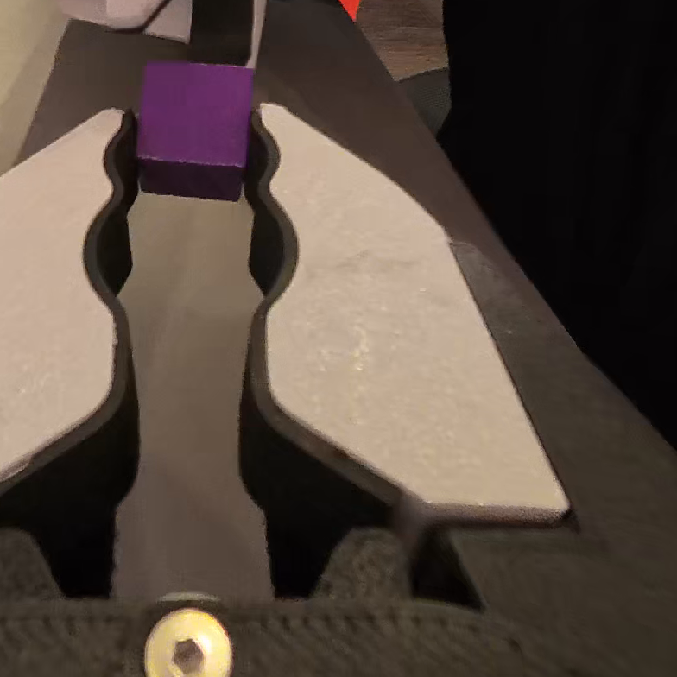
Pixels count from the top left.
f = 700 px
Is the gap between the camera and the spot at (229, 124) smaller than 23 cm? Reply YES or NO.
YES
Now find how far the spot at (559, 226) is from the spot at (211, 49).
~281 mm
